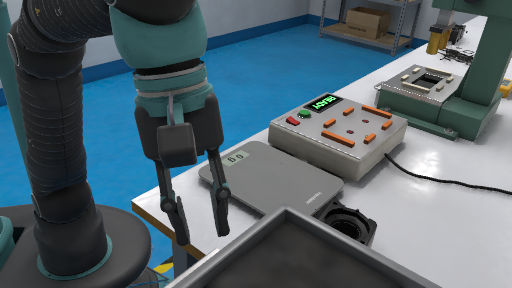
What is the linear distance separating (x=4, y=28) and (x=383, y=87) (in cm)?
87.6

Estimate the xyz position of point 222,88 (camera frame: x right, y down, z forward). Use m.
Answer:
(-0.257, -0.426, 3.046)

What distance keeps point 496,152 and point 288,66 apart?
2808 millimetres

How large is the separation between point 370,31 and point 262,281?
4.256 meters

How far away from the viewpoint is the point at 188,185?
70.2 centimetres

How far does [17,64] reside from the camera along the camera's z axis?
23.40 inches

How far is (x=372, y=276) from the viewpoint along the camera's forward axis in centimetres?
28.9

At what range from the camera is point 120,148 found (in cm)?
221.7

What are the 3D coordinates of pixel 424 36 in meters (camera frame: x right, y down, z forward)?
(1.782, -1.137, 4.193)

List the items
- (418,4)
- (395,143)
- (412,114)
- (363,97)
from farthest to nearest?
(418,4) → (363,97) → (412,114) → (395,143)

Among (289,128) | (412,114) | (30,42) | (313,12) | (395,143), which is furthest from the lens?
(313,12)

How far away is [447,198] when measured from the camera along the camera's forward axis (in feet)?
2.339

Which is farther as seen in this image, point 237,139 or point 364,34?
point 364,34

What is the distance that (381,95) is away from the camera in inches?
39.49

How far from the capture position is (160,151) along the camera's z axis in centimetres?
26.2

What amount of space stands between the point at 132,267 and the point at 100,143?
1.423 metres

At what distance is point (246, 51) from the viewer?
388.4 cm

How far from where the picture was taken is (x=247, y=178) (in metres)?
0.699

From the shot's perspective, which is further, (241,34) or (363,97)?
(241,34)

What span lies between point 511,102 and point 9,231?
4.575ft

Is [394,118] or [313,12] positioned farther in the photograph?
[313,12]

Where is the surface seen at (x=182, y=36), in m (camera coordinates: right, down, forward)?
(-0.060, -0.088, 0.324)

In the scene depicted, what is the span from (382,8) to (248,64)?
184.5cm
